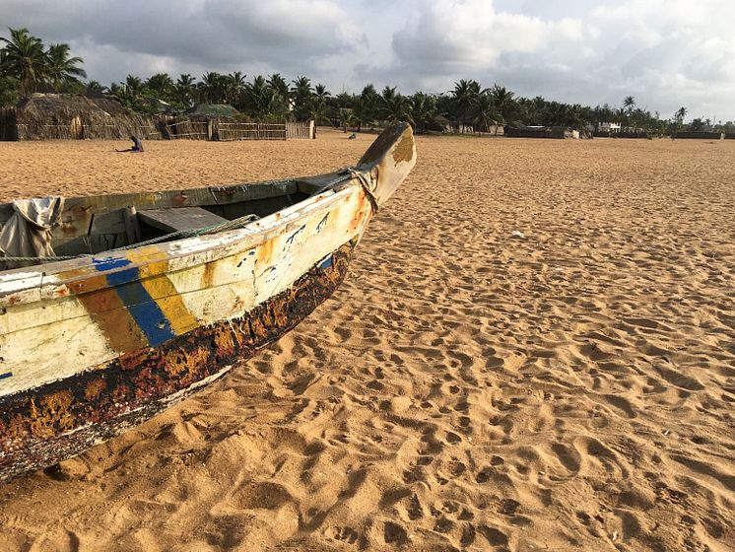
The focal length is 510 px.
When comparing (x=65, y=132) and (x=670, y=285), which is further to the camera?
(x=65, y=132)

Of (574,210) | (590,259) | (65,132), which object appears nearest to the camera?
(590,259)

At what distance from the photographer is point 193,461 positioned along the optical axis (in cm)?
246

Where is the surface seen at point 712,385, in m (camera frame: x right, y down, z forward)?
(2.07, 0.66, 3.07)

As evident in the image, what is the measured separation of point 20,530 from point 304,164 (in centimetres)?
1516

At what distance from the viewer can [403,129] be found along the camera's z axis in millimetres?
4590

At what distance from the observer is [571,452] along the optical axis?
248 centimetres

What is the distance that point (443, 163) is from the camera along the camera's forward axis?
18.1 m

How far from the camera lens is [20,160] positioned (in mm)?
14547

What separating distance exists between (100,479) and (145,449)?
0.81 ft

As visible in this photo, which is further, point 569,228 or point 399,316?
point 569,228

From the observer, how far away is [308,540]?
6.49 ft

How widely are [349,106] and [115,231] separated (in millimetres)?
59674

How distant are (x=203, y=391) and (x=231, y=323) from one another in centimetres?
54

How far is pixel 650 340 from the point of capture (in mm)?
3691

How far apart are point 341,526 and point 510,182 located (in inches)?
457

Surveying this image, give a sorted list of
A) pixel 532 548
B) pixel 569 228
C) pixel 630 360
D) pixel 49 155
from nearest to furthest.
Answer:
pixel 532 548
pixel 630 360
pixel 569 228
pixel 49 155

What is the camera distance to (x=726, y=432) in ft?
8.58

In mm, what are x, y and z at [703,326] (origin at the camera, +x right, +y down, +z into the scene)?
(2579, 389, 3928)

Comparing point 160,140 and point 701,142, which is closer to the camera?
point 160,140

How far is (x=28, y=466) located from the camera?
2033 mm

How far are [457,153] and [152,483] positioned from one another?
23237mm

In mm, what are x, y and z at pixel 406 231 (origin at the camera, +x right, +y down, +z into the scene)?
(538, -620, 7090)
